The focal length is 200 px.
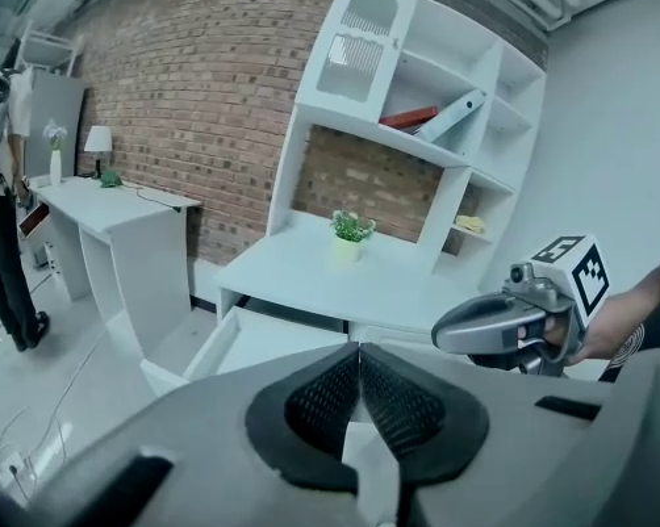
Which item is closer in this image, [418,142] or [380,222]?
[418,142]

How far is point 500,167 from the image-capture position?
709 millimetres

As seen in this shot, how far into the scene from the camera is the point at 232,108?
0.842 m

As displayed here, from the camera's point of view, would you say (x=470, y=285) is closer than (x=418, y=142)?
No

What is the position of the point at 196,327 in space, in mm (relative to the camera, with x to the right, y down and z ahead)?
(-856, 418, 1161)

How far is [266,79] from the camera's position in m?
0.770

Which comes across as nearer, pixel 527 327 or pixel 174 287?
pixel 527 327

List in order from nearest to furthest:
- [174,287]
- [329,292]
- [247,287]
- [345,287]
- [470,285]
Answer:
1. [247,287]
2. [329,292]
3. [345,287]
4. [470,285]
5. [174,287]

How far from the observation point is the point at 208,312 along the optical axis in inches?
51.52

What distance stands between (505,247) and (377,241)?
85.1cm

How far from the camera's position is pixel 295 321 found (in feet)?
2.153

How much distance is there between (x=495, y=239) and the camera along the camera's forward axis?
0.728 m

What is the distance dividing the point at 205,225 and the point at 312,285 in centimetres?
95.2

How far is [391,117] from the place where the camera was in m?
0.615

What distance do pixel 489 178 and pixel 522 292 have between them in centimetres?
75.3

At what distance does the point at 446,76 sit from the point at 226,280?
1.034 meters

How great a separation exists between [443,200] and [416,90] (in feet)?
1.829

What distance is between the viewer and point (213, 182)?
101.3cm

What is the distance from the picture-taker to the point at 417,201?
0.971 m

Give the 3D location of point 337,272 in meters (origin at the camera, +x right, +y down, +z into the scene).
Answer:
(0.023, 0.031, 0.662)

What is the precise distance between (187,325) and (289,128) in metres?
1.281

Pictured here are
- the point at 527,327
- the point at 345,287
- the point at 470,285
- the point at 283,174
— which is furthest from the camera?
the point at 470,285

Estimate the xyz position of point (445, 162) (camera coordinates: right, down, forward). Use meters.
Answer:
(0.501, -0.447, 0.720)
